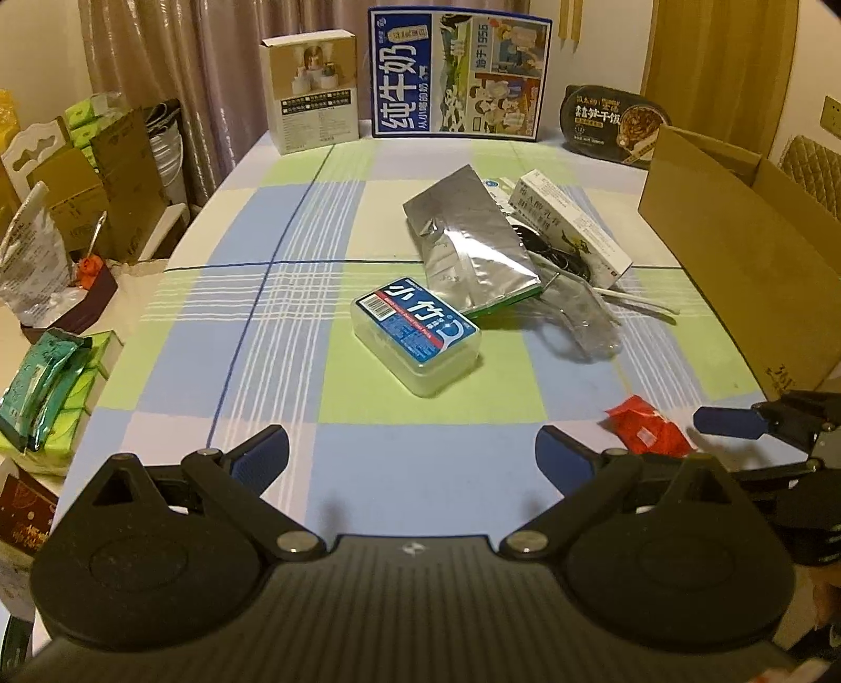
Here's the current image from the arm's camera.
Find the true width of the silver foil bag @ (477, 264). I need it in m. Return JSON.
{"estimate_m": 0.080}
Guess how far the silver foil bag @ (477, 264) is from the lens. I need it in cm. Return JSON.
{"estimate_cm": 29.3}
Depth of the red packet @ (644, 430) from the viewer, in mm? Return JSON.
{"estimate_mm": 205}
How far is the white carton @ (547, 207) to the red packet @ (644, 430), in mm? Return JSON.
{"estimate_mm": 208}
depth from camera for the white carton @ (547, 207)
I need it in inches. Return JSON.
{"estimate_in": 12.6}
